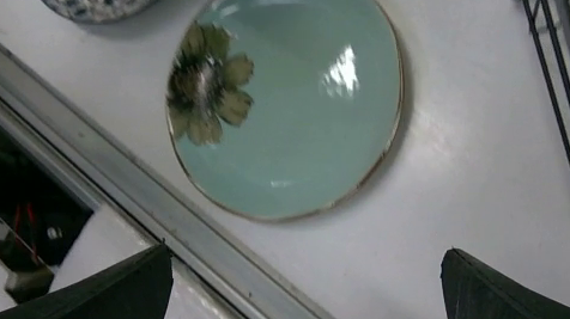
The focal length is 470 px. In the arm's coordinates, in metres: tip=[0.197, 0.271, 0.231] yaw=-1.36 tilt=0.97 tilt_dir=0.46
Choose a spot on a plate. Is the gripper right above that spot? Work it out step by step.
Plate: pixel (284, 91)
Going straight down, the gripper lands at: (412, 240)
Gap right in the image ≈ -0.099 m
Gap up in the image ≈ 0.117 m
Image right, in the arm's axes = (cos(yaw), sin(yaw)) = (cos(-1.36), sin(-1.36)) = (0.209, -0.978)
Image up, in the arm's axes = (-sin(yaw), cos(yaw)) = (0.978, 0.209)
Move = gap right * image right + gap up * image up = -0.099 * (0.209, -0.978) + 0.117 * (0.978, 0.209) = (0.094, 0.121) m
New position = tip + move = (0.197, 0.271) + (0.094, 0.121) = (0.291, 0.392) m
Distance to move = sqrt(0.094^2 + 0.121^2) = 0.153 m
Lined up (within 0.02 m)? 0.153 >= 0.02, so no
